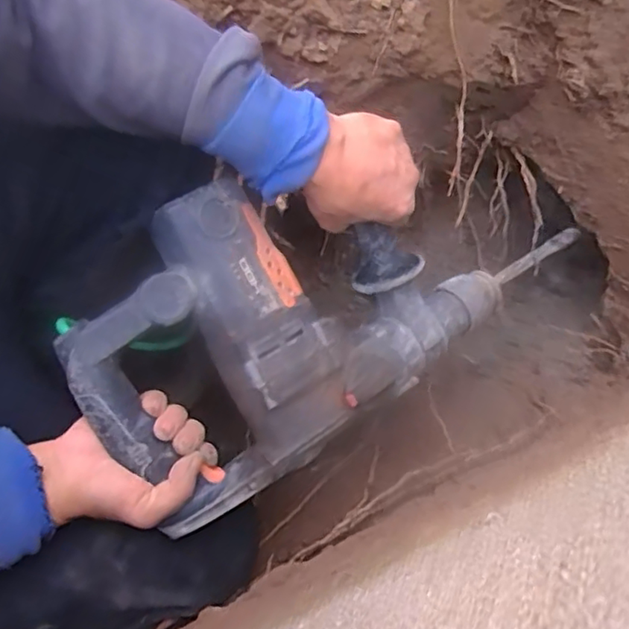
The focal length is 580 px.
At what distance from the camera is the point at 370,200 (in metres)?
0.45

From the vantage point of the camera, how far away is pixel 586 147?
0.53 m

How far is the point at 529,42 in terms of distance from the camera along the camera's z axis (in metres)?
0.53

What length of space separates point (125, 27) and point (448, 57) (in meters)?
0.32

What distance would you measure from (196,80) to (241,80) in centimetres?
2.9

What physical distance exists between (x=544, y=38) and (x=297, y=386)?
37.9cm

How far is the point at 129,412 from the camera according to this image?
1.428 feet

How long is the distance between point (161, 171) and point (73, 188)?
0.07 metres

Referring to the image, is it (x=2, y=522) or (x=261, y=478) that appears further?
(x=261, y=478)

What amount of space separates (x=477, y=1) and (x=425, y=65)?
6.8 cm

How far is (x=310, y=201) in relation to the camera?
43.7cm

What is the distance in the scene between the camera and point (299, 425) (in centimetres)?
46.7

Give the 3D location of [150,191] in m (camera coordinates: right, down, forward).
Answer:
(-0.122, -0.091, 0.434)

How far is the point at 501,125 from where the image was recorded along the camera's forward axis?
61.9 cm

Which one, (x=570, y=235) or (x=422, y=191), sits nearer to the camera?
(x=570, y=235)

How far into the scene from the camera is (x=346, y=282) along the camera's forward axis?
0.80m

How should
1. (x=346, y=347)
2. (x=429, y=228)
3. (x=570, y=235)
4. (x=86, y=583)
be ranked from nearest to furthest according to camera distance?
(x=86, y=583), (x=346, y=347), (x=570, y=235), (x=429, y=228)

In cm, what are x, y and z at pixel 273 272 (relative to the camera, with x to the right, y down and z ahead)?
(-3.3, -3.3, 46.2)

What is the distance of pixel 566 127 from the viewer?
1.779 ft

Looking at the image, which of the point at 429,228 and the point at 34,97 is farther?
the point at 429,228

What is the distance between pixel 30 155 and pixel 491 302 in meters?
0.42

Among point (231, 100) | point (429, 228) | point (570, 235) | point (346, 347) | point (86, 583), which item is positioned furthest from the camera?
point (429, 228)

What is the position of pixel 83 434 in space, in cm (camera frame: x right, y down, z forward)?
(-17.2, 8.9, 43.3)
